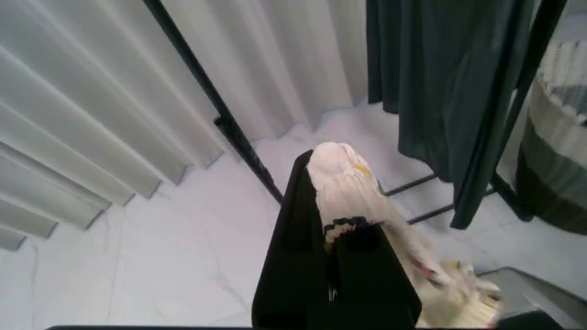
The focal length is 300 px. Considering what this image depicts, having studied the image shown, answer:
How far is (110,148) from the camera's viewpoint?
1.32 m

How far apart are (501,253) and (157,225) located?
1432 mm

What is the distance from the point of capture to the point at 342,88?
1.40 metres

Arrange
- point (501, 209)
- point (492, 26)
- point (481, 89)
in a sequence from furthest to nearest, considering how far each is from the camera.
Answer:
point (501, 209)
point (481, 89)
point (492, 26)

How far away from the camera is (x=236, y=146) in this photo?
0.66 metres

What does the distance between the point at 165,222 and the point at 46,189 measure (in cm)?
57.7

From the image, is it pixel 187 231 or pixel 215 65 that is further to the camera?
pixel 187 231

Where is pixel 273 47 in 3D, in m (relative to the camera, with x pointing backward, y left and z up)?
(-1.163, 0.070, 0.462)

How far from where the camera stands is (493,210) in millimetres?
1043

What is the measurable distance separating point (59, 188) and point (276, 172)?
3.481ft

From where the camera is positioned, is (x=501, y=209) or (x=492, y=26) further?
(x=501, y=209)

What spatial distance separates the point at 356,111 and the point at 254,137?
0.53 meters

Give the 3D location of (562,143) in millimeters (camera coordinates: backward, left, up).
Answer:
(-730, -668, 54)

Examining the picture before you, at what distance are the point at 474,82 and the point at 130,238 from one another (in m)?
1.56

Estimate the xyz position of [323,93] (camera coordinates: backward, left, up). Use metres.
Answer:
(-1.428, -0.151, 0.346)

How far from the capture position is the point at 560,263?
0.90 metres

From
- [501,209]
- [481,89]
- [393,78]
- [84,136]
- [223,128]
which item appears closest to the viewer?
[481,89]

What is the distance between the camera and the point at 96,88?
1.12 m

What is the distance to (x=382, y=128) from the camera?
4.525 ft

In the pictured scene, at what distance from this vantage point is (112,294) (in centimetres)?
132.1

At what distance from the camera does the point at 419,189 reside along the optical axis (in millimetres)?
1164

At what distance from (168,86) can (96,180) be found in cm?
65.4

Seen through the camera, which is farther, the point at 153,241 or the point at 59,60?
the point at 153,241
